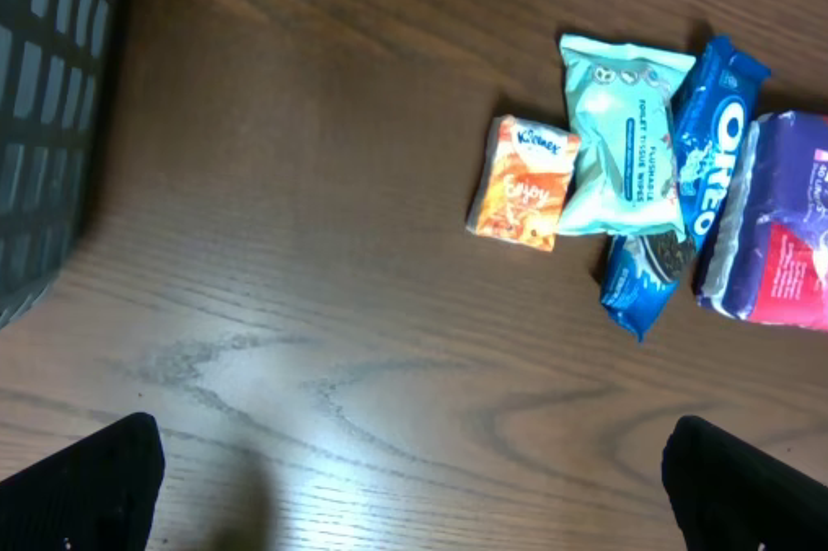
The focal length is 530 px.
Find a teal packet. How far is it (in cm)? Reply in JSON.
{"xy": [625, 77], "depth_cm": 31.1}
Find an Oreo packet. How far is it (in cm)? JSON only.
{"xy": [716, 101], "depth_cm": 32.6}
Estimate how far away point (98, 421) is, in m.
0.319
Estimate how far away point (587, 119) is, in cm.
31.7
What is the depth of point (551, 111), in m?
0.341
